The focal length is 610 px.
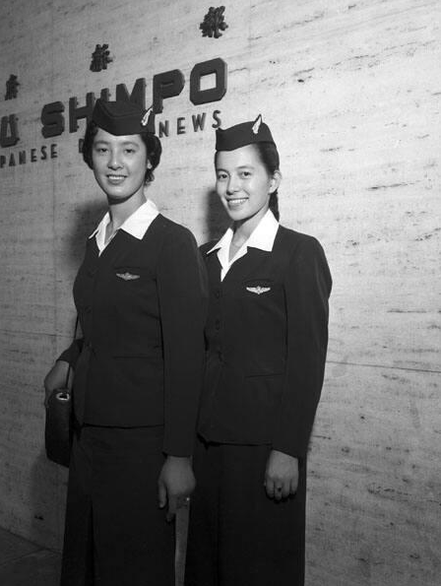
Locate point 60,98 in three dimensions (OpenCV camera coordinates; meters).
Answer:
(-0.84, -1.01, 3.19)

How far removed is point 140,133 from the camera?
192 cm

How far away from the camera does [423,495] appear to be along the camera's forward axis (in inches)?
82.6

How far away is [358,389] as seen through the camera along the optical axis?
2.23 m

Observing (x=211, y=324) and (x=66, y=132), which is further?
(x=66, y=132)

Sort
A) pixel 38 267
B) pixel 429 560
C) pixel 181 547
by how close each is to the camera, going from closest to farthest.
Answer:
1. pixel 429 560
2. pixel 181 547
3. pixel 38 267

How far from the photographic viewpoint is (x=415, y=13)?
6.65 feet

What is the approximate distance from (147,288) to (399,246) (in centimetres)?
90

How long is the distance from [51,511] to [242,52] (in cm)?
253

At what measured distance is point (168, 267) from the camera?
176cm

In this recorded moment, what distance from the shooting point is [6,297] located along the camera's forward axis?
3559 mm

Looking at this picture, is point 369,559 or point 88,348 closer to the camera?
point 88,348

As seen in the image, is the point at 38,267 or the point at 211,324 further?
the point at 38,267

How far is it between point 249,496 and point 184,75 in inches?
70.2

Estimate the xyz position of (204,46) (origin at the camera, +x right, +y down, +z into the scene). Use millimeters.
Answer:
(-69, -1040, 2577)

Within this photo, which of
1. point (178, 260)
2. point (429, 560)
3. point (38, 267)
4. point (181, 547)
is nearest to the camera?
point (178, 260)

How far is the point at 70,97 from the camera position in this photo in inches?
123

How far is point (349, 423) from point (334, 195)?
842mm

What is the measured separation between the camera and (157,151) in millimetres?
1994

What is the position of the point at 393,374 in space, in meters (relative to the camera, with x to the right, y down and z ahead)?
(0.61, 0.29, 2.15)

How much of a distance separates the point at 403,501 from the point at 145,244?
1.27 meters

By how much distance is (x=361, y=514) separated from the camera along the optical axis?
7.35 feet

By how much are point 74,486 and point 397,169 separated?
150 centimetres
